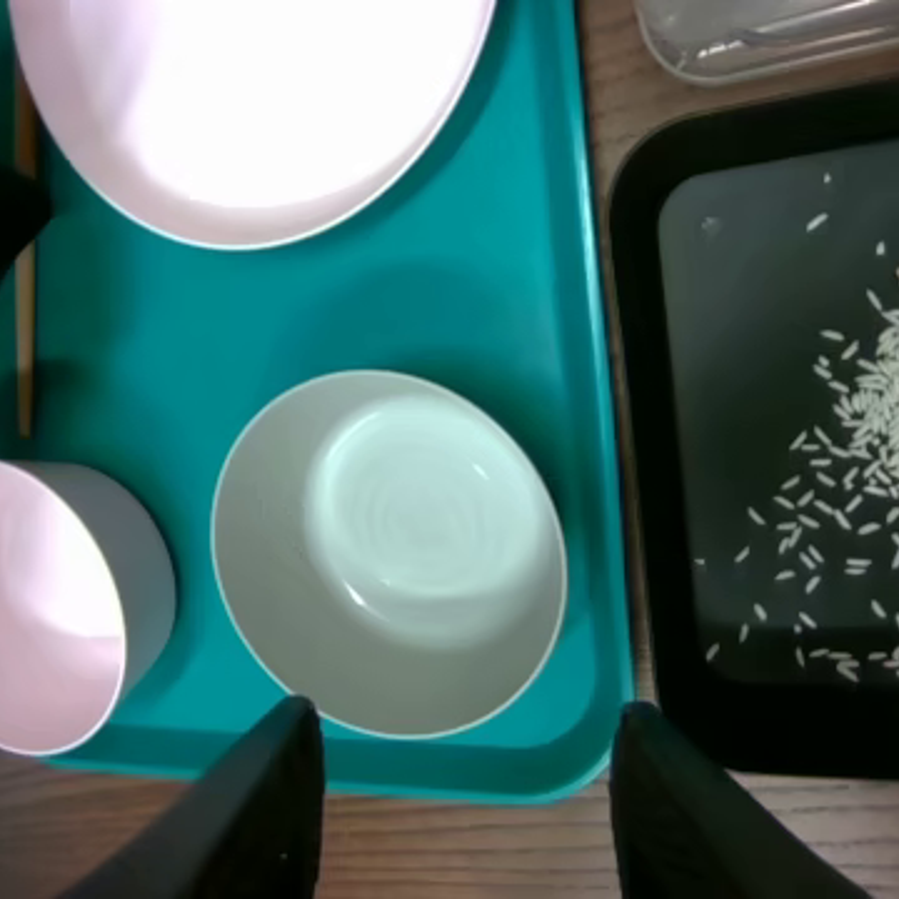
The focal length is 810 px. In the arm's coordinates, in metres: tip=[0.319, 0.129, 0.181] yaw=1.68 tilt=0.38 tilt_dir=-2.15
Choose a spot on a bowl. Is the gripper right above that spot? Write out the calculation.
Bowl: at (28, 558)
Spot straight below the gripper: (628, 453)
Offset right in the image: about -0.253 m
Offset up in the image: about -0.063 m
Image right, in the arm's axes = (cos(yaw), sin(yaw)) = (cos(1.68), sin(1.68)) = (-0.109, 0.994)
Image up, in the arm's axes = (-sin(yaw), cos(yaw)) = (-0.994, -0.109)
Move = offset right * image right + offset up * image up = -0.253 * (-0.109, 0.994) + (-0.063) * (-0.994, -0.109) = (0.090, -0.245) m
Target = tip + move = (0.319, 0.129) + (0.090, -0.245) = (0.409, -0.116) m
Length of the move = sqrt(0.090^2 + (-0.245)^2) = 0.261 m
Lined up (within 0.02 m)? 0.261 >= 0.02, so no
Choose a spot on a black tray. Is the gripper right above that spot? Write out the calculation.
Black tray: at (722, 325)
Spot straight below the gripper: (628, 453)
Offset right in the image: about 0.027 m
Offset up in the image: about 0.042 m
Image right, in the arm's axes = (cos(yaw), sin(yaw)) = (cos(1.68), sin(1.68)) = (-0.109, 0.994)
Image up, in the arm's axes = (-sin(yaw), cos(yaw)) = (-0.994, -0.109)
Move = offset right * image right + offset up * image up = 0.027 * (-0.109, 0.994) + 0.042 * (-0.994, -0.109) = (-0.045, 0.022) m
Target = tip + move = (0.319, 0.129) + (-0.045, 0.022) = (0.274, 0.151) m
Length of the move = sqrt((-0.045)^2 + 0.022^2) = 0.050 m
Lined up (within 0.02 m)? 0.050 >= 0.02, so no
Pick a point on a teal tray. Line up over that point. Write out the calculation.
Teal tray: at (445, 290)
Spot straight below the gripper: (628, 453)
Offset right in the image: about -0.066 m
Offset up in the image: about 0.052 m
Image right, in the arm's axes = (cos(yaw), sin(yaw)) = (cos(1.68), sin(1.68)) = (-0.109, 0.994)
Image up, in the arm's axes = (-sin(yaw), cos(yaw)) = (-0.994, -0.109)
Move = offset right * image right + offset up * image up = -0.066 * (-0.109, 0.994) + 0.052 * (-0.994, -0.109) = (-0.044, -0.071) m
Target = tip + move = (0.319, 0.129) + (-0.044, -0.071) = (0.275, 0.058) m
Length of the move = sqrt((-0.044)^2 + (-0.071)^2) = 0.084 m
Already lined up (within 0.02 m)? 0.084 >= 0.02, so no
